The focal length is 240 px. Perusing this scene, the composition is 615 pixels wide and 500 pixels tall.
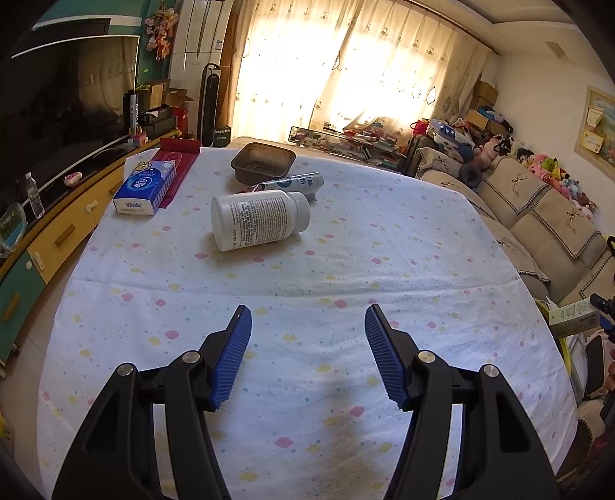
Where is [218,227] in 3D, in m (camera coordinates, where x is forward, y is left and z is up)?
(0.179, 0.069, 0.021)

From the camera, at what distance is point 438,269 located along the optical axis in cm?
25.2

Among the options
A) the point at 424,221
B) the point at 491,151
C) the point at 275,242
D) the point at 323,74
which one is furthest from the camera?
the point at 323,74

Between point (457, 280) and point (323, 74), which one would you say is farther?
point (323, 74)

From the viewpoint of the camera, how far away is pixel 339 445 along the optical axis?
102 mm

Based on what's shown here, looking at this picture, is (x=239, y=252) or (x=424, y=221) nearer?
(x=239, y=252)

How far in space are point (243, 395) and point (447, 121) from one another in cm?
319.0

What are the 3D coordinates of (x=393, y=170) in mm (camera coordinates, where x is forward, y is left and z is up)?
(2330, -942, 904)

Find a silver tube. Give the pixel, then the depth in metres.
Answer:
[294, 183], 0.266 metres

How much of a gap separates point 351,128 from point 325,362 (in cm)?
285.1

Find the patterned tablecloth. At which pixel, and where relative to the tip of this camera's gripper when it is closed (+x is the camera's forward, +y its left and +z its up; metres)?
[308, 269], offset (0.076, -0.002, 0.021)

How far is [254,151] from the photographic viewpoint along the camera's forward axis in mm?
303

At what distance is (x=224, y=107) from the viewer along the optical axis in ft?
7.10

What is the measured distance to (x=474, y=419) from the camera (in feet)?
0.15

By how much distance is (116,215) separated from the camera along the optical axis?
0.20 metres

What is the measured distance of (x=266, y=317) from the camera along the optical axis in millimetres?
162

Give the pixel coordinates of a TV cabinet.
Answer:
[58, 235]

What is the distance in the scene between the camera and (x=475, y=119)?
180.1cm

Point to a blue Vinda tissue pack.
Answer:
(144, 189)

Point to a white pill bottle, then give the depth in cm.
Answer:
(260, 219), 18.7 cm

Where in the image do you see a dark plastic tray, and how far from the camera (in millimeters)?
[263, 162], 315 millimeters

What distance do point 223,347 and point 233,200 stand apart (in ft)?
0.42

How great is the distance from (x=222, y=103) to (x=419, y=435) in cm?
284.3
